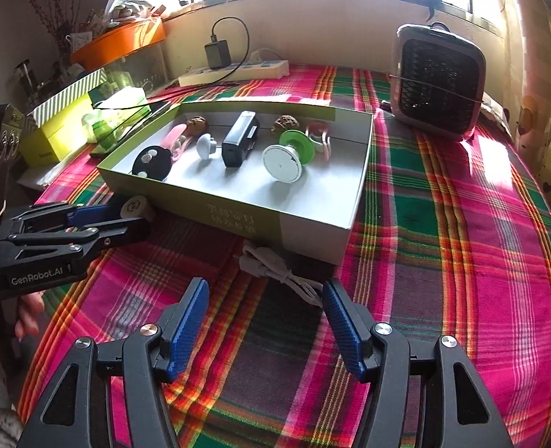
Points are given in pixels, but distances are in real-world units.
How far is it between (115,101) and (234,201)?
0.403 meters

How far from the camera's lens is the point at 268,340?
116mm

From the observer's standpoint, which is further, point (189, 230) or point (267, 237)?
point (189, 230)

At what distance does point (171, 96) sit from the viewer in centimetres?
41.8

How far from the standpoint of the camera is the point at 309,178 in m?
0.192

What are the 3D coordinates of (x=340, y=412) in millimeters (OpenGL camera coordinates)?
(33, -92, -86)

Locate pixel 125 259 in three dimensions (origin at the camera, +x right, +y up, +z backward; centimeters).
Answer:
(-11.6, -2.8, -15.7)

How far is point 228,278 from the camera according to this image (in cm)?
14.2

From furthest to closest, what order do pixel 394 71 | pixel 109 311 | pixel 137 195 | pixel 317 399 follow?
pixel 394 71 > pixel 137 195 > pixel 109 311 > pixel 317 399

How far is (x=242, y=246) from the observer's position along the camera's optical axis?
0.514ft

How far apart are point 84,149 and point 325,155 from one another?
1.422ft

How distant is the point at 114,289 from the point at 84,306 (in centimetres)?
3.5

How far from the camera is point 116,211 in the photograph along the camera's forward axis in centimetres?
17.4

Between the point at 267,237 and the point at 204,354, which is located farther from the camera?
the point at 267,237

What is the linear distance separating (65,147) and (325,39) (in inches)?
24.27

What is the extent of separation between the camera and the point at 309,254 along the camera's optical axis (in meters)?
0.141

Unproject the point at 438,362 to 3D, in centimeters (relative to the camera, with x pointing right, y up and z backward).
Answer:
(5.5, -4.6, -5.6)

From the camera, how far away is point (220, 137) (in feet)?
0.821

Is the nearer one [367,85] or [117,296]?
[117,296]

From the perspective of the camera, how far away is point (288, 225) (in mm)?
128

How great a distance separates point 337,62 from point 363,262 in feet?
1.666

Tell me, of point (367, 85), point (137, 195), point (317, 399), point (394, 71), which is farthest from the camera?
point (367, 85)

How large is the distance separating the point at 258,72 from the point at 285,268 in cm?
41.6
